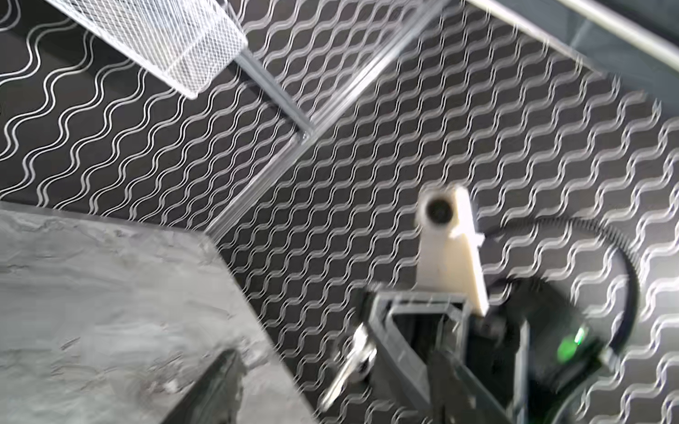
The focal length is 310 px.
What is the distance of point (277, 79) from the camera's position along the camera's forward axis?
65.5 cm

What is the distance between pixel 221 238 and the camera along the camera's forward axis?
90.2cm

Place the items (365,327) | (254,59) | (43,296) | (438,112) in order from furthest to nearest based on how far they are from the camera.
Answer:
(438,112), (254,59), (43,296), (365,327)

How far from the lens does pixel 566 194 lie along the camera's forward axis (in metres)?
0.632

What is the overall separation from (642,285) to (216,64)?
2.610 ft

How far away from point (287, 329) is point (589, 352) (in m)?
0.670

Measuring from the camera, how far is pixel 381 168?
0.781 m

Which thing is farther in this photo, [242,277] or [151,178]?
[242,277]

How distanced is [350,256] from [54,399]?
54.6 cm

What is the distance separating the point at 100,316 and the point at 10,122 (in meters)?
0.277

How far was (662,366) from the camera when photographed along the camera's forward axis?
559mm

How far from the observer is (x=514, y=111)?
0.689m

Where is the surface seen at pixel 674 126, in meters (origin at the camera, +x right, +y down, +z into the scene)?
(0.643, -0.155, 0.586)

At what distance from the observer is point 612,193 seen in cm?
60.6

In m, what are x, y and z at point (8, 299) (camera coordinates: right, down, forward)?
(-0.394, 0.097, 0.374)

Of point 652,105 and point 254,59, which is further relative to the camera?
point 652,105

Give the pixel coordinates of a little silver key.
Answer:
(352,366)

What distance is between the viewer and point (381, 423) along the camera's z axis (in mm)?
697
